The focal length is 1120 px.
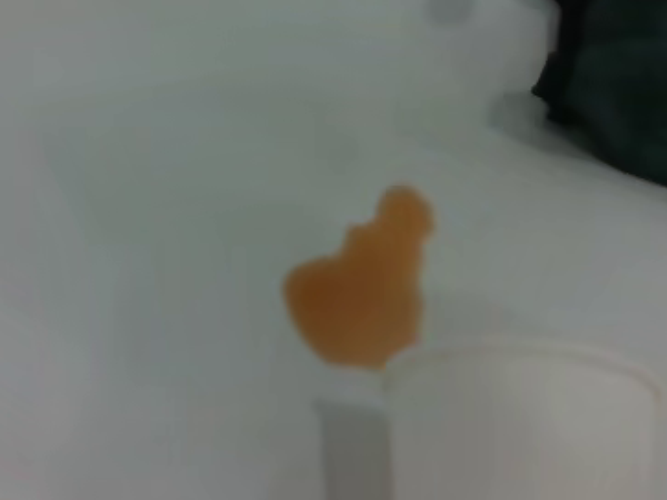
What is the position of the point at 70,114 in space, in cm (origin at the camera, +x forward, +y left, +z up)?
(36.5, 8.7, 4.5)

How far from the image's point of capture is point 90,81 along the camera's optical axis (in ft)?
1.231

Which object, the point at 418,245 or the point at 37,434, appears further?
the point at 418,245

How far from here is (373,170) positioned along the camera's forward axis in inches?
15.18

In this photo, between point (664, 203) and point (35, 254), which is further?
point (664, 203)

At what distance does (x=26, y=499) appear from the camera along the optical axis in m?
0.291

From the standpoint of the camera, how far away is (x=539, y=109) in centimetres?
42.4

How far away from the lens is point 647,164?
0.404m

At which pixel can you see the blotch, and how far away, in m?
(364,296), 0.355 m

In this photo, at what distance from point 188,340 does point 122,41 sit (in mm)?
121

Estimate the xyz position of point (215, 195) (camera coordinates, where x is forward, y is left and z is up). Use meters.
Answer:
(0.362, 0.038, 0.018)

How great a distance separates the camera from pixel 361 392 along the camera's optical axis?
33.6 centimetres

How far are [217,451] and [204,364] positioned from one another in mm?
27

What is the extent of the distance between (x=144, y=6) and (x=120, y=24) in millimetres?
14

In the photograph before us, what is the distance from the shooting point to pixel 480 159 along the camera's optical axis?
1.318 feet

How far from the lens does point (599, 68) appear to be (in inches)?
16.30

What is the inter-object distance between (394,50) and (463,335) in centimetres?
12.2

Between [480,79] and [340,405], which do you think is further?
[480,79]
